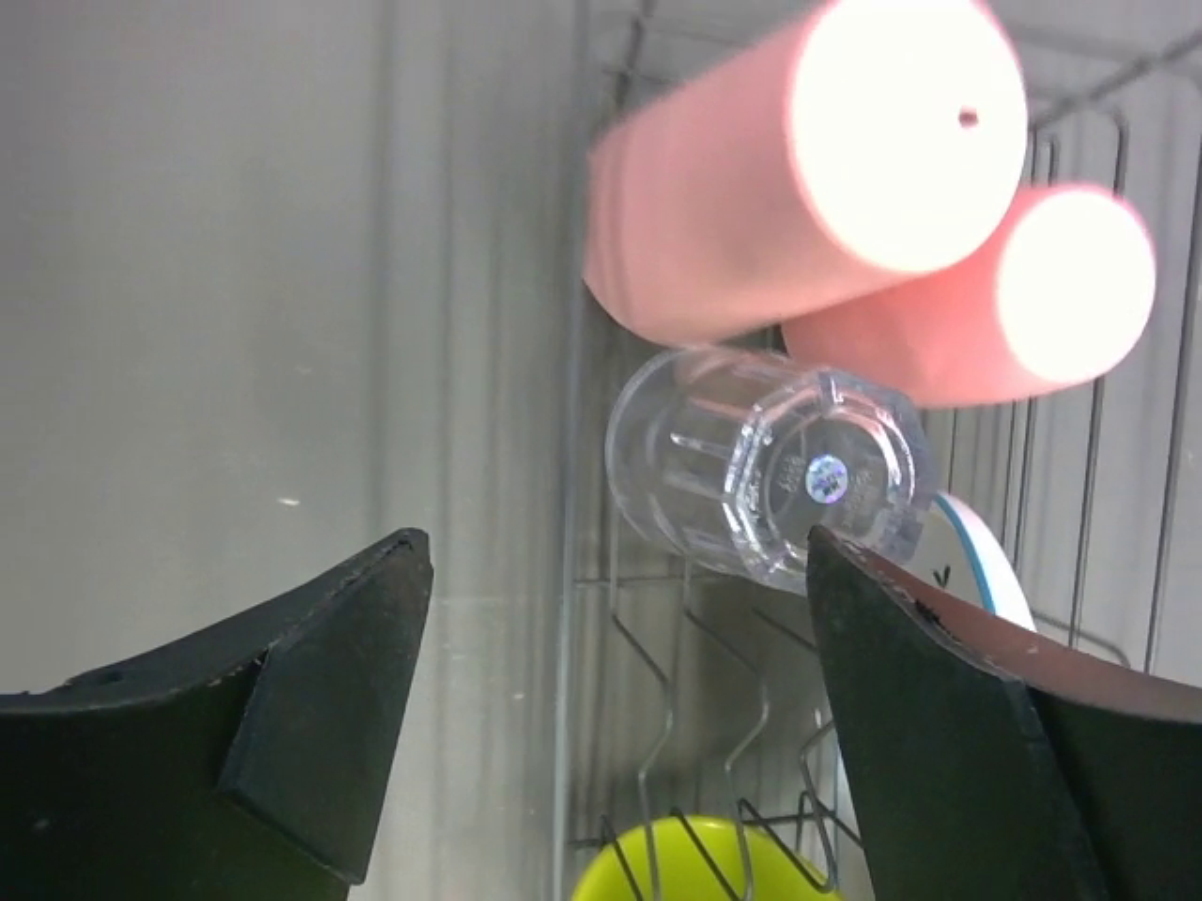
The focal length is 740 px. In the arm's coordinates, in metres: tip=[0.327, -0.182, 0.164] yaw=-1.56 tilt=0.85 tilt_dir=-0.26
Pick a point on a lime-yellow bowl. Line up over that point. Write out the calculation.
Lime-yellow bowl: at (603, 871)
Where the gripper would land: (513, 478)
Error right in the picture ≈ 0.025 m
Error up in the picture ≈ -0.145 m
Picture right, in the arm's axes = (cos(yaw), sin(yaw)) = (cos(-1.56), sin(-1.56)) = (0.011, -1.000)
Picture up, in the arm's axes = (-sin(yaw), cos(yaw)) = (1.000, 0.011)
Move = error right * picture right + error up * picture up = 0.025 * (0.011, -1.000) + (-0.145) * (1.000, 0.011) = (-0.145, -0.027) m
Target = tip + move = (0.327, -0.182) + (-0.145, -0.027) = (0.182, -0.209) m
Length of the move = sqrt((-0.145)^2 + (-0.027)^2) = 0.147 m
Lined up before moving (within 0.02 m)? 0.147 >= 0.02, so no
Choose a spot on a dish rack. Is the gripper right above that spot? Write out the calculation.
Dish rack: at (695, 712)
Where the gripper would land: (513, 478)
Error right in the picture ≈ 0.080 m
Error up in the picture ≈ -0.107 m
Picture right, in the arm's axes = (cos(yaw), sin(yaw)) = (cos(-1.56), sin(-1.56)) = (0.011, -1.000)
Picture up, in the arm's axes = (-sin(yaw), cos(yaw)) = (1.000, 0.011)
Move = error right * picture right + error up * picture up = 0.080 * (0.011, -1.000) + (-0.107) * (1.000, 0.011) = (-0.106, -0.081) m
Target = tip + move = (0.327, -0.182) + (-0.106, -0.081) = (0.221, -0.263) m
Length of the move = sqrt((-0.106)^2 + (-0.081)^2) = 0.133 m
Lined up (within 0.02 m)? 0.133 >= 0.02, so no
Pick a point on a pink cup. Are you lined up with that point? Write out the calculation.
Pink cup: at (836, 164)
Where the gripper would land: (513, 478)
Error right in the picture ≈ 0.046 m
Error up in the picture ≈ 0.078 m
Picture right, in the arm's axes = (cos(yaw), sin(yaw)) = (cos(-1.56), sin(-1.56)) = (0.011, -1.000)
Picture up, in the arm's axes = (-sin(yaw), cos(yaw)) = (1.000, 0.011)
Move = error right * picture right + error up * picture up = 0.046 * (0.011, -1.000) + 0.078 * (1.000, 0.011) = (0.079, -0.045) m
Target = tip + move = (0.327, -0.182) + (0.079, -0.045) = (0.406, -0.227) m
Length of the move = sqrt(0.079^2 + (-0.045)^2) = 0.091 m
Lined up (within 0.02 m)? 0.091 >= 0.02, so no
